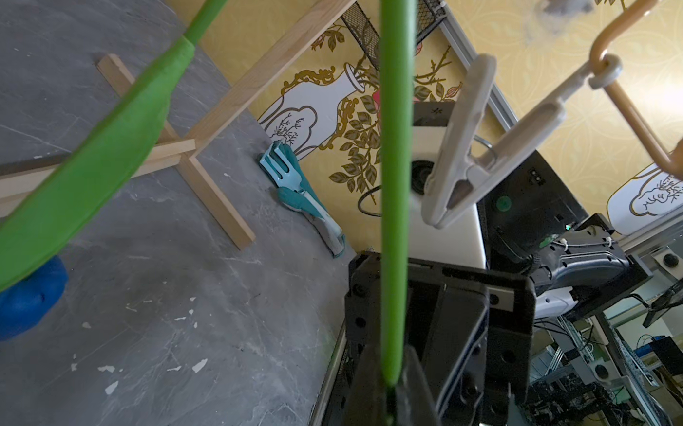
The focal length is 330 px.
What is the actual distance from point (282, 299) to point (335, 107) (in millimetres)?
395

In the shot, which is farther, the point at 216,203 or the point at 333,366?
the point at 333,366

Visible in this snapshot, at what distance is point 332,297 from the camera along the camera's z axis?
56.3 centimetres

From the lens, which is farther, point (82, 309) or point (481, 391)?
point (82, 309)

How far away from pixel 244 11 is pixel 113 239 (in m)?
0.52

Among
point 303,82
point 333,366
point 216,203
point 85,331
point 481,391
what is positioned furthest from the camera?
point 303,82

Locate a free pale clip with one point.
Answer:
(459, 149)

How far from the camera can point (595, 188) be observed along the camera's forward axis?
615 millimetres

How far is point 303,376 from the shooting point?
0.43 m

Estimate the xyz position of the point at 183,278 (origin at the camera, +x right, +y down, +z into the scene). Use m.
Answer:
(-0.160, 0.061, 0.371)

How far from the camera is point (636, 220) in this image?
0.61m

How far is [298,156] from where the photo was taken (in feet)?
2.44

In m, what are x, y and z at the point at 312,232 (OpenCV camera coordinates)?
(-0.049, 0.030, 0.614)

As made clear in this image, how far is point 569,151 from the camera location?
23.78 inches

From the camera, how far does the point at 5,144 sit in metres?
0.31

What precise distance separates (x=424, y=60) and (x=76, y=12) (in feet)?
1.75

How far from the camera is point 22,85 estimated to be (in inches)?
13.46

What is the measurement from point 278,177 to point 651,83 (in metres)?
0.72
